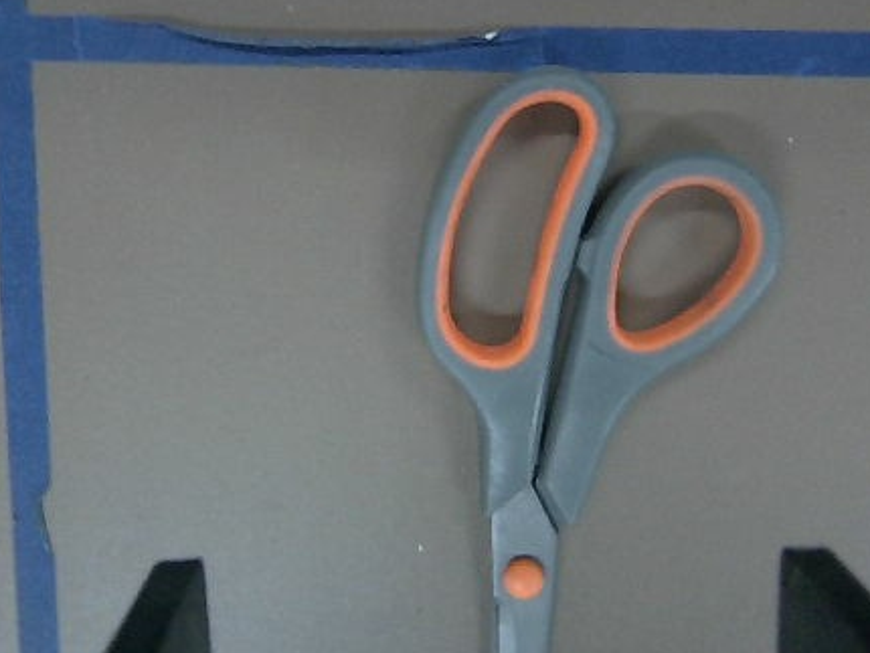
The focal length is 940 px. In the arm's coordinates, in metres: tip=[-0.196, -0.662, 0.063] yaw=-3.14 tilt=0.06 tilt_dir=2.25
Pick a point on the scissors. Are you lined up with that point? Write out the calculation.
Scissors: pixel (549, 415)
Where the gripper would land: (458, 436)
Offset right in the image ≈ 0.020 m
Offset up in the image ≈ 0.007 m
Image right, in the arm's axes = (cos(yaw), sin(yaw)) = (cos(-3.14), sin(-3.14)) = (-1.000, -0.002)
Image up, in the arm's axes = (-sin(yaw), cos(yaw)) = (0.002, -1.000)
Move = offset right × image right + offset up × image up = 0.020 × (-1.000, -0.002) + 0.007 × (0.002, -1.000) = (-0.020, -0.007) m
Goal = tip + move = (-0.196, -0.662) + (-0.020, -0.007) = (-0.216, -0.669) m
Length of the move = √((-0.020)² + (-0.007)²) = 0.021 m
Lined up (within 0.02 m)? 0.021 ≥ 0.02, so no
